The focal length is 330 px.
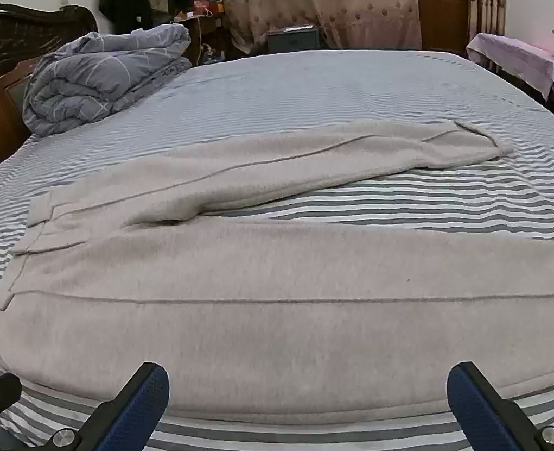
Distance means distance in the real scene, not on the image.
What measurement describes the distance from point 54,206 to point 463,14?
12.044ft

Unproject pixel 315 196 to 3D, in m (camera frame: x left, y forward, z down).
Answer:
(-0.046, 0.398, -0.035)

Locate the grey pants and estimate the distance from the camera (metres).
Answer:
[256,313], 0.273 metres

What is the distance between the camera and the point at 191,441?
208 millimetres

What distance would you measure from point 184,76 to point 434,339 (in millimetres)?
1369

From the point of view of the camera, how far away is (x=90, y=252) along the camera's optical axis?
0.39 meters

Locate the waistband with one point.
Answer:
(14, 271)

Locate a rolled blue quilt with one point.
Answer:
(104, 74)

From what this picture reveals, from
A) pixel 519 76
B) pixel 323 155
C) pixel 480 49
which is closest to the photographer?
pixel 323 155

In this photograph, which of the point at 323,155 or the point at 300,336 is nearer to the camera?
the point at 300,336

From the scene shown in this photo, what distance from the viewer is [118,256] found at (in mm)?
375

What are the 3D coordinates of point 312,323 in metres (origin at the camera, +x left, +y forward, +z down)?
(-0.028, 0.257, 0.078)

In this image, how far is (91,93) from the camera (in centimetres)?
96.6

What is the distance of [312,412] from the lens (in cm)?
20.6

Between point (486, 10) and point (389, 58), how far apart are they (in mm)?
2499

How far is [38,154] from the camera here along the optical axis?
0.87 metres

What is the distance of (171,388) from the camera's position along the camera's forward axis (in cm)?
23.3

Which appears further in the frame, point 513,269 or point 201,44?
point 201,44

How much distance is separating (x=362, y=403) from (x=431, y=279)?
0.424 feet

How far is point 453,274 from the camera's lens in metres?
0.27
